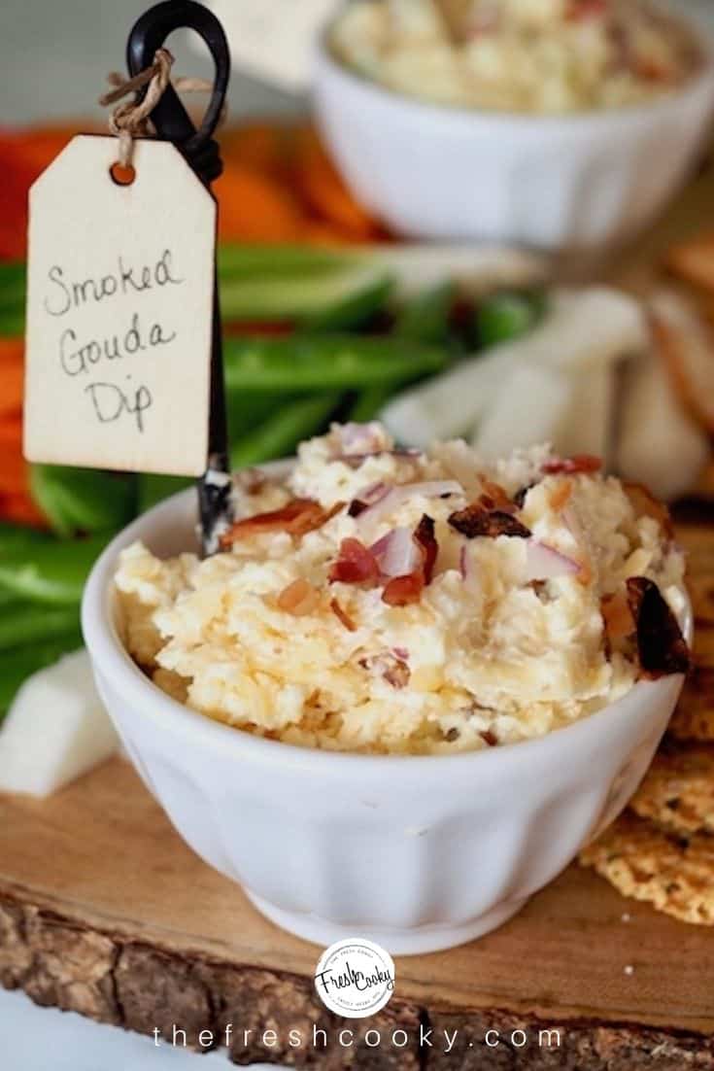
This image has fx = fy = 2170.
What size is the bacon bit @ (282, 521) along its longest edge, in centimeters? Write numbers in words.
two centimetres
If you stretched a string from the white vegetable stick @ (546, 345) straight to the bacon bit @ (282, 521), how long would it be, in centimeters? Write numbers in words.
twenty centimetres
